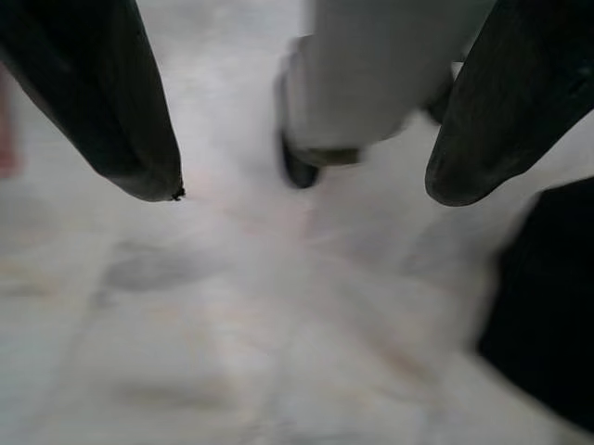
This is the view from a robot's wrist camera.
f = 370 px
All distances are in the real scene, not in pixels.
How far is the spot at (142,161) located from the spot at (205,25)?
Straight line: 56.7 centimeters.
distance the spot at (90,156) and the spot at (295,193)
Roughly 52.0 centimeters in a straight line.
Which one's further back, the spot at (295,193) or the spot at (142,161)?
That's the spot at (295,193).
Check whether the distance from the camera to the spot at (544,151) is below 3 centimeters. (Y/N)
N
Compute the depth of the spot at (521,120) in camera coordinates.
About 6.4 centimeters.
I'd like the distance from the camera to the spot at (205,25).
The spot at (205,25) sits about 54.9 centimeters away.
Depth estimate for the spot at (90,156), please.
6.7 centimeters from the camera.
